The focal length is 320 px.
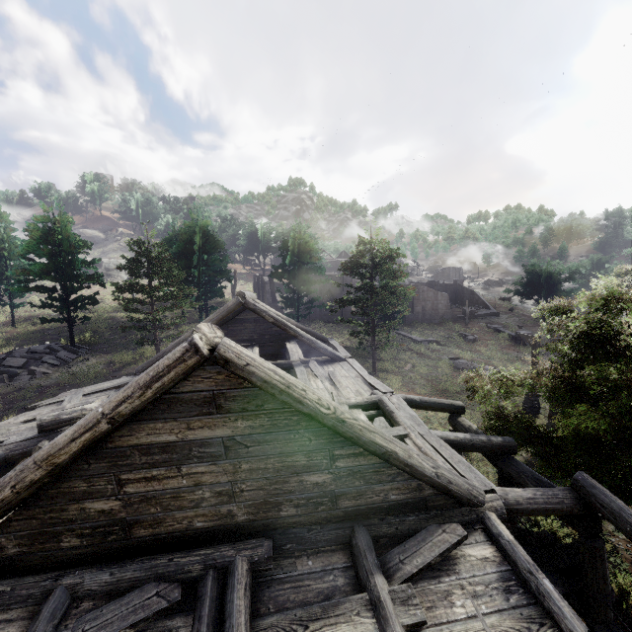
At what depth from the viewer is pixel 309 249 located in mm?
30328

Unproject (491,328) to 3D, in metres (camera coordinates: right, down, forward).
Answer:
(24.25, 1.71, 43.72)

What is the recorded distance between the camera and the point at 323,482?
486 cm

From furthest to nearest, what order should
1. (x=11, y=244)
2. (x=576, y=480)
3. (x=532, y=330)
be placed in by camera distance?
(x=532, y=330), (x=11, y=244), (x=576, y=480)

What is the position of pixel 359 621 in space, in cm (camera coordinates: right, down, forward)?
(54, 376, 389)

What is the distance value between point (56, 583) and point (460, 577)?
5.46 m

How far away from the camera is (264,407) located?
452 cm

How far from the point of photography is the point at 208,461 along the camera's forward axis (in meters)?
4.51

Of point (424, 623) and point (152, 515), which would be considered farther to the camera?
point (152, 515)

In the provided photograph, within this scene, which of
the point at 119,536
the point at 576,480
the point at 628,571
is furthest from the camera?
the point at 628,571

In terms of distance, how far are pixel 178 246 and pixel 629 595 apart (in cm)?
3481

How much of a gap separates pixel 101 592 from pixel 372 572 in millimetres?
3586

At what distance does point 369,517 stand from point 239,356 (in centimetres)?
339

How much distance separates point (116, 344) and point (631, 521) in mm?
30952

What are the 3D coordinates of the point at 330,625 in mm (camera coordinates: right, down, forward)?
(175, 3775, 3854)

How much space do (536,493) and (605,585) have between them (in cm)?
240

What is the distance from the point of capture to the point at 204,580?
4219mm

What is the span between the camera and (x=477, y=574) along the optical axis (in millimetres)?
4543

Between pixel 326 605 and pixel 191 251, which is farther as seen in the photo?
pixel 191 251

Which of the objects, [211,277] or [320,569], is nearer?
[320,569]

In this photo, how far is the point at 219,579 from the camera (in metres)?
4.26

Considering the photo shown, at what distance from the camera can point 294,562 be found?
15.1 feet

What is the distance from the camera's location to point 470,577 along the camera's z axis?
450cm
